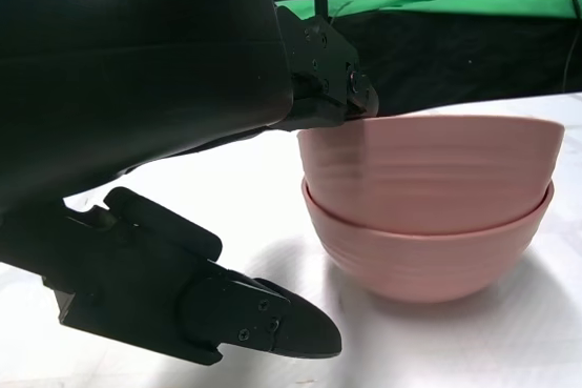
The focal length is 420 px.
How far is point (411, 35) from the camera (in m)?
0.766
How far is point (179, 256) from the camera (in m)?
0.098
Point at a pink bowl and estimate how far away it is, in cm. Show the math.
Location: (432, 174)
Edges: (306, 175), (551, 175)
Span in pixels = 551 − 306 = 245 px
Actual span ≈ 9.8 cm
Depth = focal length × actual span / span in pixels = 420 × 9.8 / 245 = 16.8 cm
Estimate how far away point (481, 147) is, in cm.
14.8
